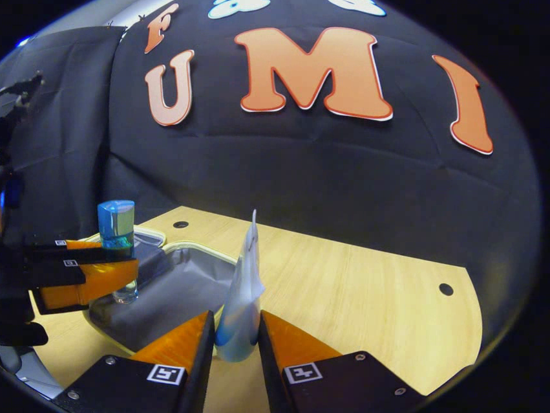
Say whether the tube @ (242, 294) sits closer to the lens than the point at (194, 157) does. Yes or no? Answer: Yes
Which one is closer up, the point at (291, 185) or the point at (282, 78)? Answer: The point at (282, 78)
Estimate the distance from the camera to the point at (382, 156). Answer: 422 millimetres
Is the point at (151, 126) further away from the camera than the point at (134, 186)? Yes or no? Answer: No
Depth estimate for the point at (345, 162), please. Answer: 466 millimetres
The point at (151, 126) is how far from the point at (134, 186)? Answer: 367 millimetres
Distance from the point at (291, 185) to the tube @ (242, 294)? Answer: 470 millimetres
